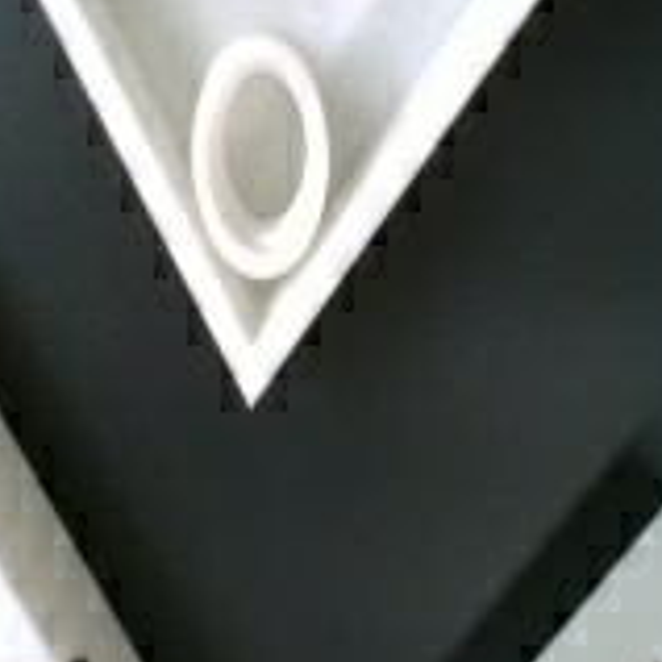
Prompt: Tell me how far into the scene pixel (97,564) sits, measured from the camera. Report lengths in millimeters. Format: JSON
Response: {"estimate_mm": 188}

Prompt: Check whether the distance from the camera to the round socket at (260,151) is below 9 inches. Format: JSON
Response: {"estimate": true}

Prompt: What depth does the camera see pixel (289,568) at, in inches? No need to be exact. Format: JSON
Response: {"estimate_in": 7}

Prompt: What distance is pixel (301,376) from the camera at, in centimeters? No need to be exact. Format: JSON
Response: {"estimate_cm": 18}

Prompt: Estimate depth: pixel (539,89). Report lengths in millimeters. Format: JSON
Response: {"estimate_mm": 167}

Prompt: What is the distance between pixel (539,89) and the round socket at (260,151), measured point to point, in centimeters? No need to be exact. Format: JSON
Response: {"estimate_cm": 7}

